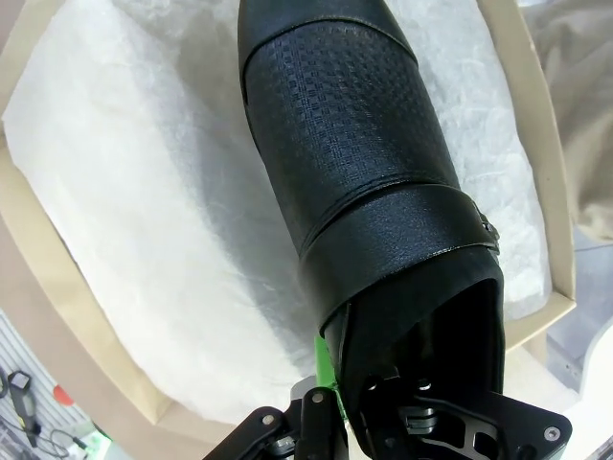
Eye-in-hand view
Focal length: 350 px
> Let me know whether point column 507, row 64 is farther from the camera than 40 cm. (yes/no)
no
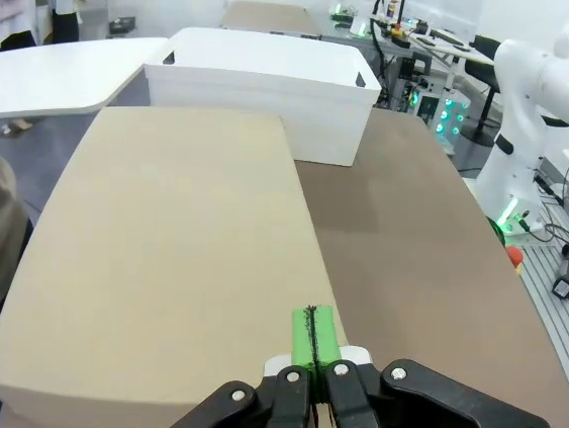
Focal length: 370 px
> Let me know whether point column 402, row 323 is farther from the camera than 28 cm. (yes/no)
yes
